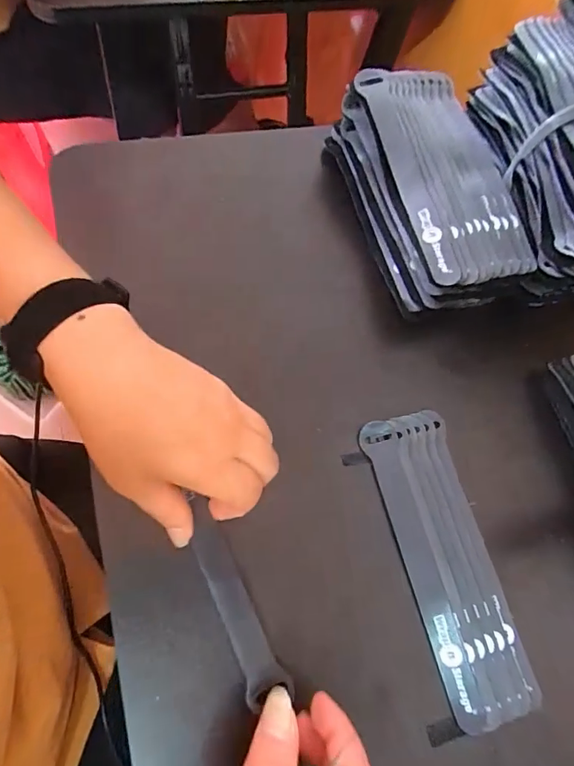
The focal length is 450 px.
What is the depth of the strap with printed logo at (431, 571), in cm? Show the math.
Edges: (395, 416), (500, 723)
Physical span ≈ 22.2 cm
Span in the image = sqrt((500 - 395)^2 + (723 - 416)^2) = 324 px
Distance = focal length * physical span / span in the image = 450 * 22.2 / 324 = 30.8 cm
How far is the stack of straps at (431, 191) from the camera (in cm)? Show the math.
Edges: (370, 68), (479, 305)
Physical span ≈ 21.9 cm
Span in the image = sqrt((479 - 370)^2 + (305 - 68)^2) = 261 px
Distance = focal length * physical span / span in the image = 450 * 21.9 / 261 = 37.8 cm
